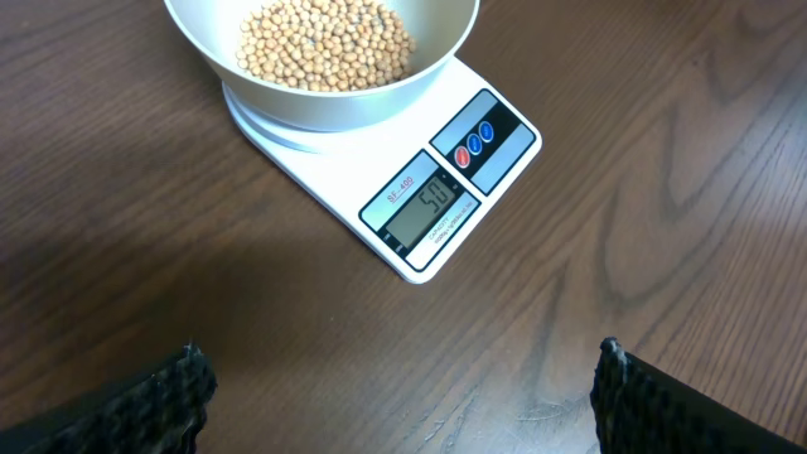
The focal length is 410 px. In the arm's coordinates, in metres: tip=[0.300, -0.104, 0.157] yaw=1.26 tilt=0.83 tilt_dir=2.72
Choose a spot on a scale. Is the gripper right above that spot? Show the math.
Scale: at (410, 175)
Where the gripper would land: (372, 380)
Gap right in the picture ~ 0.020 m
Gap up in the picture ~ 0.128 m
Picture right, in the arm's axes = (cos(yaw), sin(yaw)) = (cos(1.26), sin(1.26)) = (0.306, 0.952)
Picture up, in the arm's axes = (-sin(yaw), cos(yaw)) = (-0.952, 0.306)
Move = gap right * picture right + gap up * picture up = 0.020 * (0.306, 0.952) + 0.128 * (-0.952, 0.306) = (-0.116, 0.058) m
Target = tip + move = (0.300, -0.104) + (-0.116, 0.058) = (0.184, -0.046) m
Distance to move = sqrt((-0.116)**2 + 0.058**2) = 0.130 m
Lined up (within 0.02 m)? 0.130 >= 0.02, so no
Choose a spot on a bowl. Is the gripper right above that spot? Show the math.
Bowl: at (438, 19)
Where the gripper would land: (372, 380)
Gap right in the picture ~ 0.030 m
Gap up in the picture ~ 0.212 m
Picture right, in the arm's axes = (cos(yaw), sin(yaw)) = (cos(1.26), sin(1.26)) = (0.306, 0.952)
Picture up, in the arm's axes = (-sin(yaw), cos(yaw)) = (-0.952, 0.306)
Move = gap right * picture right + gap up * picture up = 0.030 * (0.306, 0.952) + 0.212 * (-0.952, 0.306) = (-0.193, 0.093) m
Target = tip + move = (0.300, -0.104) + (-0.193, 0.093) = (0.107, -0.011) m
Distance to move = sqrt((-0.193)**2 + 0.093**2) = 0.214 m
Lined up (within 0.02 m)? 0.214 >= 0.02, so no
